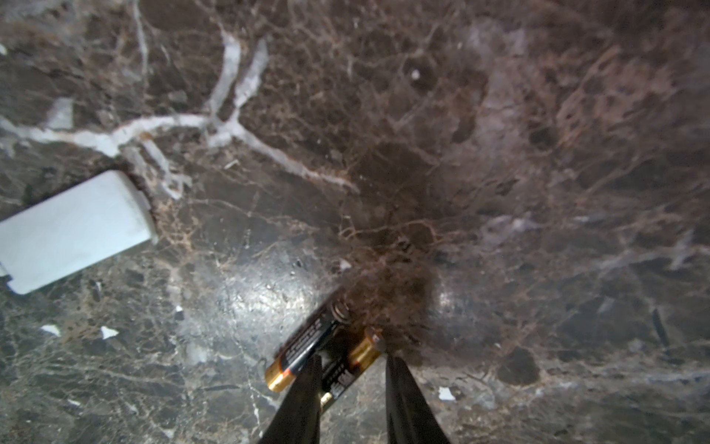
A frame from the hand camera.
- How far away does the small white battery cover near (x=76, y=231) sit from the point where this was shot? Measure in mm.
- roughly 90 millimeters
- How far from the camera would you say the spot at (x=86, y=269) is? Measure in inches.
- roughly 4.0 inches
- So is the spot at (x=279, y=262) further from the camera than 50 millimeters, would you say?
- yes
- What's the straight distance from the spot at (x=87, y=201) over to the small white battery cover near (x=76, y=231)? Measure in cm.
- roughly 1.2 centimeters
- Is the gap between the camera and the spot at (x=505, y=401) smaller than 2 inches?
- no
